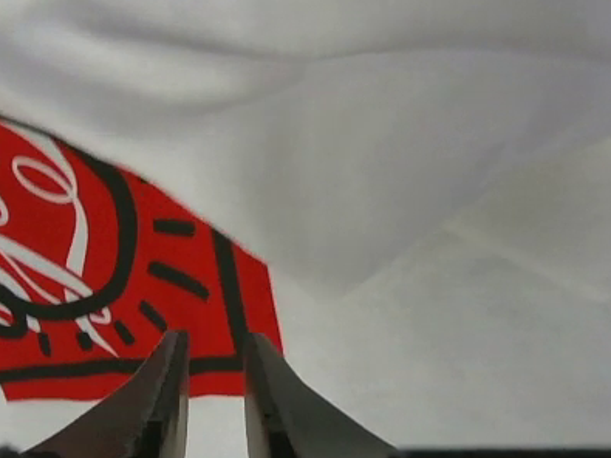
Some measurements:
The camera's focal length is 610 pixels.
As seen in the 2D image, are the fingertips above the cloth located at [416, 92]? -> no
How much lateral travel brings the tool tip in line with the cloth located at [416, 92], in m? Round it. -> right: 0.06 m
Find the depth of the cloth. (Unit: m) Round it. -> 0.17 m
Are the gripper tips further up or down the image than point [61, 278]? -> down
